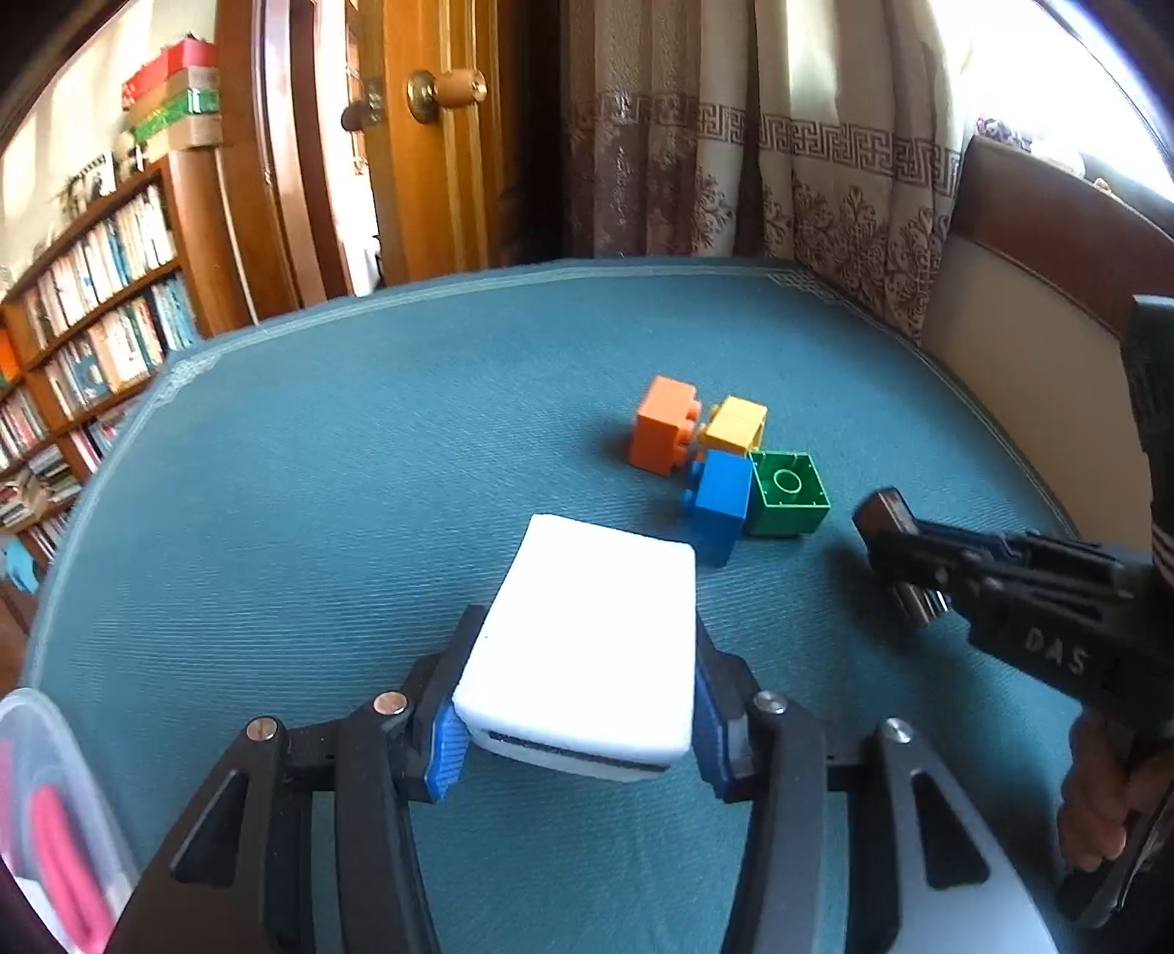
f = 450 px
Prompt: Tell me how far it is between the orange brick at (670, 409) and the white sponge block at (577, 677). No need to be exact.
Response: 5 inches.

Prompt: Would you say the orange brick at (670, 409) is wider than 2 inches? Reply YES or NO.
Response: NO.

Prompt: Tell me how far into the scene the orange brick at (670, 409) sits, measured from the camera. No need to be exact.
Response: 7 inches.

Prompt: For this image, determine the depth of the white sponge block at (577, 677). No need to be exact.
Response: 3 inches.

